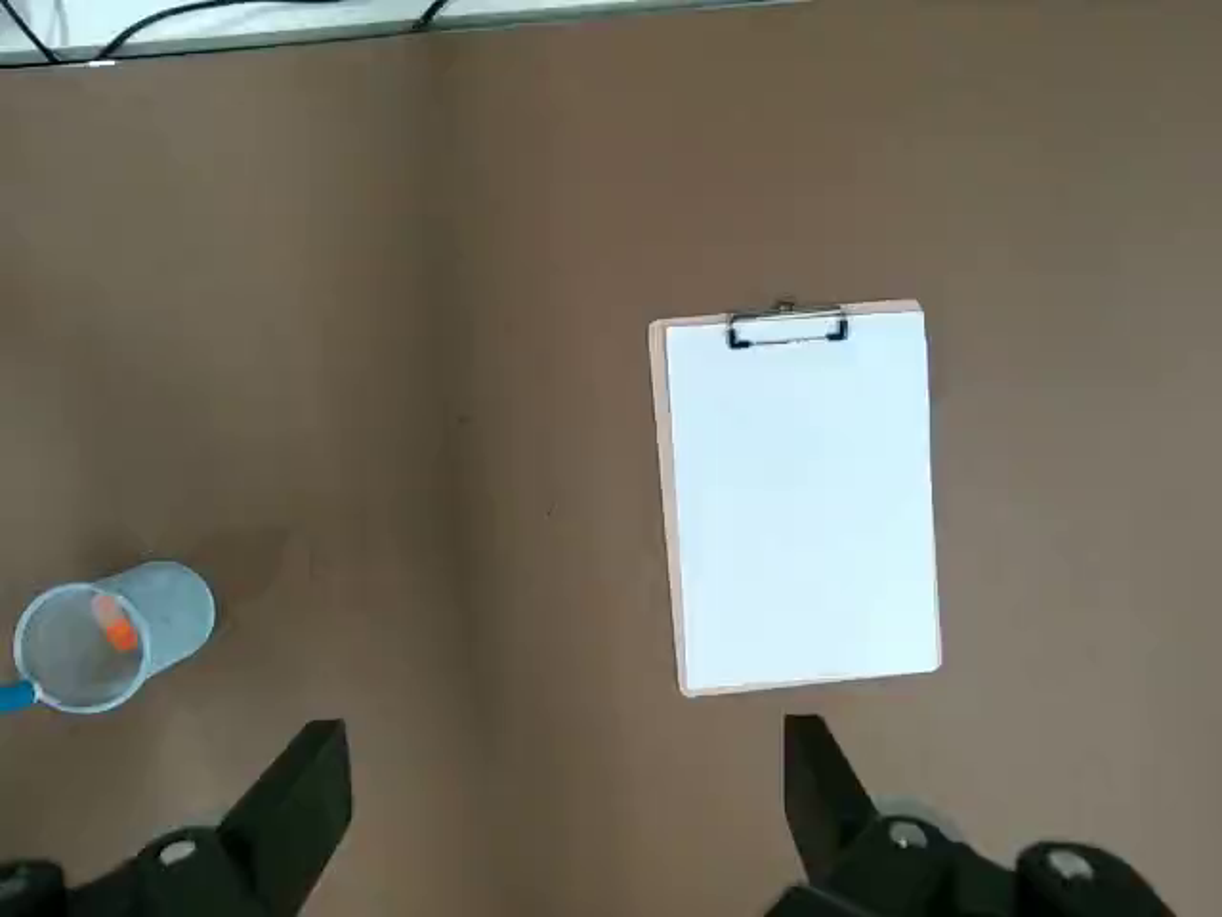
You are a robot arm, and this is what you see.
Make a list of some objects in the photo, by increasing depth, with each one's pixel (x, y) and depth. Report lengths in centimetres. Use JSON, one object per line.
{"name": "light blue cup", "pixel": [65, 660], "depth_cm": 52.6}
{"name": "orange marker", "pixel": [107, 614], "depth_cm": 54.3}
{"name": "clipboard with white paper", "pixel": [795, 444], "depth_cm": 59.8}

